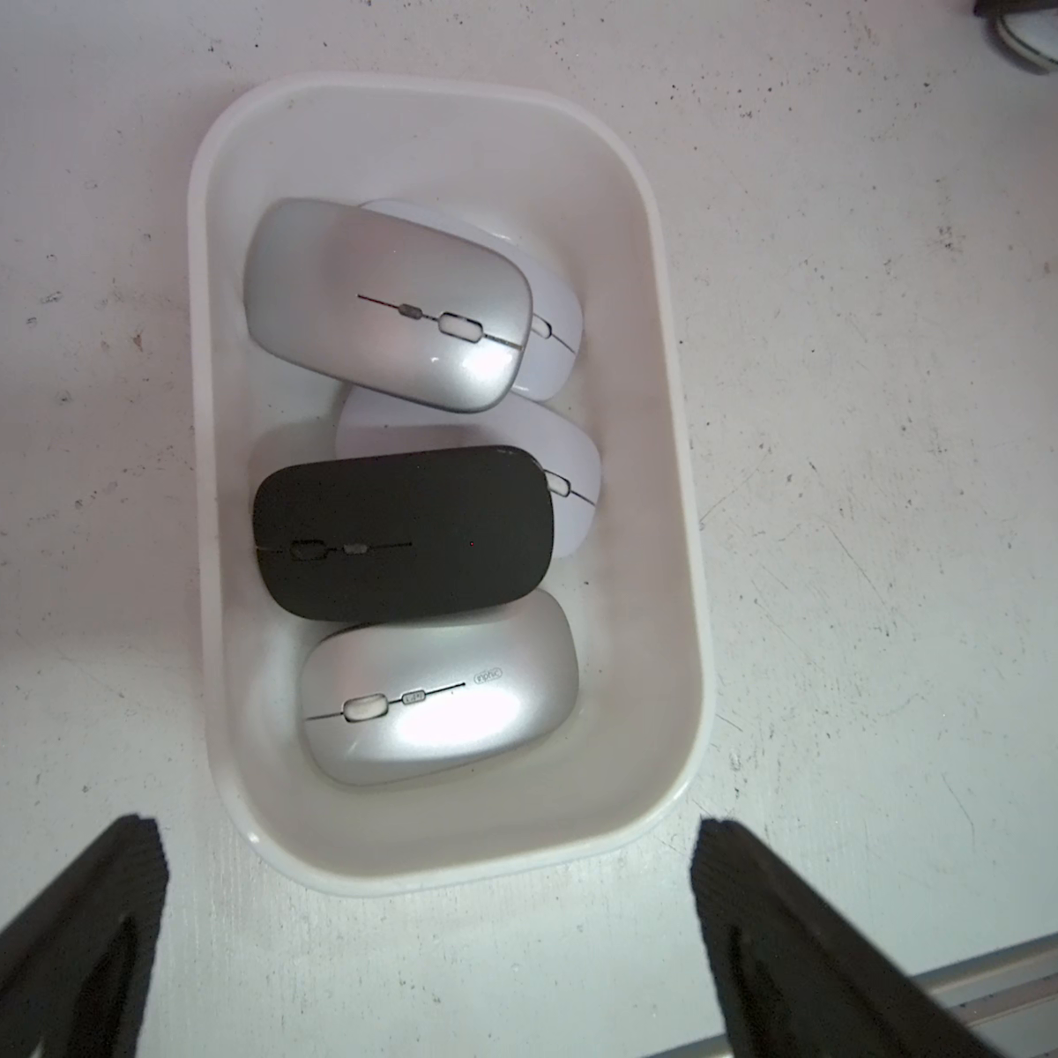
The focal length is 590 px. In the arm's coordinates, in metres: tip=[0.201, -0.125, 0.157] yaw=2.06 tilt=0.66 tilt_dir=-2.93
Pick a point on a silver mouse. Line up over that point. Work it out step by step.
Silver mouse: pixel (437, 705)
Spot straight below the gripper: (379, 725)
Offset right in the picture ≈ 0.021 m
Offset up in the picture ≈ 0.006 m
Picture right, in the arm's axes = (cos(yaw), sin(yaw)) = (cos(2.06), sin(2.06)) = (-0.470, 0.883)
Picture up, in the arm's axes = (-sin(yaw), cos(yaw)) = (-0.883, -0.470)
Move = offset right × picture right + offset up × picture up = 0.021 × (-0.470, 0.883) + 0.006 × (-0.883, -0.470) = (-0.015, 0.016) m
Target = tip + move = (0.201, -0.125) + (-0.015, 0.016) = (0.186, -0.109) m
Length of the move = √((-0.015)² + 0.016²) = 0.022 m
Lined up already (within 0.02 m)? 0.022 ≥ 0.02, so no
